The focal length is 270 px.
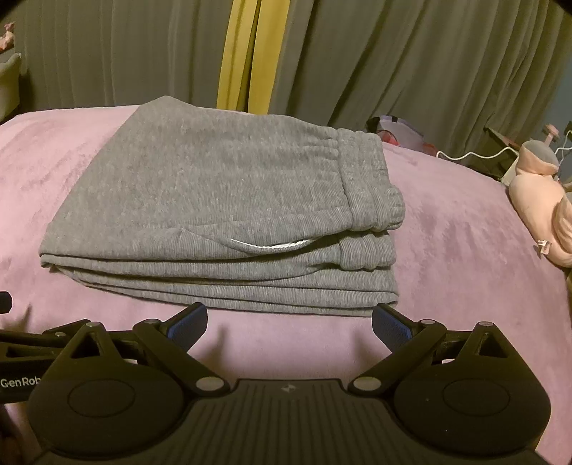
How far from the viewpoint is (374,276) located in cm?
20.3

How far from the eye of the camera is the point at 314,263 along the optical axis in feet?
0.615

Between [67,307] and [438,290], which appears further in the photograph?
[438,290]

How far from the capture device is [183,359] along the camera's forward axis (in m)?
0.065

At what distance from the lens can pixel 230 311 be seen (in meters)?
0.191

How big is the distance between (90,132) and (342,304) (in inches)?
17.23

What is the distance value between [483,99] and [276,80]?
3.237ft

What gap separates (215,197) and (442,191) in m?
0.344

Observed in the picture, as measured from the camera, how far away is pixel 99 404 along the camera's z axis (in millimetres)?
39

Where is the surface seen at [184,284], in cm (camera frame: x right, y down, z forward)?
(-7.7, 3.0, 18.0)

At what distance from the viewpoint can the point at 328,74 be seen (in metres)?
0.893

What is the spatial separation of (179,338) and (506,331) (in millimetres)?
318

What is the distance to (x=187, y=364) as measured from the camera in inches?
2.47

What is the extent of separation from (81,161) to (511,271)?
60.0cm

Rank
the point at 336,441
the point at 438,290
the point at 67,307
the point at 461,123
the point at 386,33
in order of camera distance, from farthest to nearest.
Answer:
1. the point at 461,123
2. the point at 386,33
3. the point at 438,290
4. the point at 67,307
5. the point at 336,441

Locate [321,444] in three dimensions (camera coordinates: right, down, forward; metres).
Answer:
(0.006, 0.037, 0.039)

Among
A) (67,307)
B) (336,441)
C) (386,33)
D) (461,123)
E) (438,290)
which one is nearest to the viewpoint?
(336,441)

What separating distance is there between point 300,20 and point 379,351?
1033mm

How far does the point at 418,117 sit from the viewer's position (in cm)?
102.0

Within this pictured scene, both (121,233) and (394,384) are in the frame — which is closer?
(394,384)

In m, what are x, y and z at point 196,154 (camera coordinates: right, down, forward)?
(-0.084, -0.078, 0.214)

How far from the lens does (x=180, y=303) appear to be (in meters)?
0.185

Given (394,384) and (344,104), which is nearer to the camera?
(394,384)
